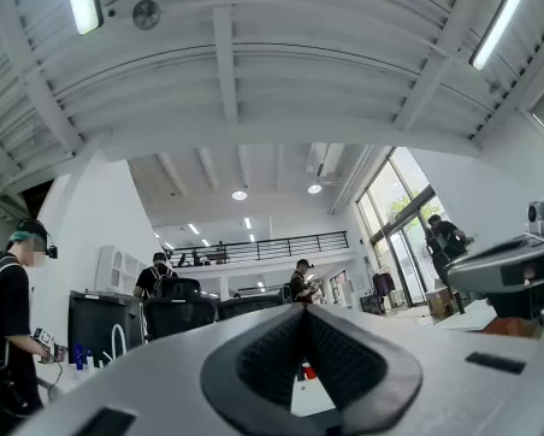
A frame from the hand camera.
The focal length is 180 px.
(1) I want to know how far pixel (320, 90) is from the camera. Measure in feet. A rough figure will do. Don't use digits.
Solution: five feet
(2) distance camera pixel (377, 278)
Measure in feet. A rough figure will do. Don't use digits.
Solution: seventeen feet
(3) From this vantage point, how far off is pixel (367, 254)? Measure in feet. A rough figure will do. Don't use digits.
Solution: nineteen feet
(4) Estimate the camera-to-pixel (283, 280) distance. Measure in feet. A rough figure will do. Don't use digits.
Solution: twenty-two feet
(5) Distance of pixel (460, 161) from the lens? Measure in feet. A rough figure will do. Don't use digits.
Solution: seven feet
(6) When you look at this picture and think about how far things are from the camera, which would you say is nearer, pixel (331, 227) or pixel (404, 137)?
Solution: pixel (404, 137)
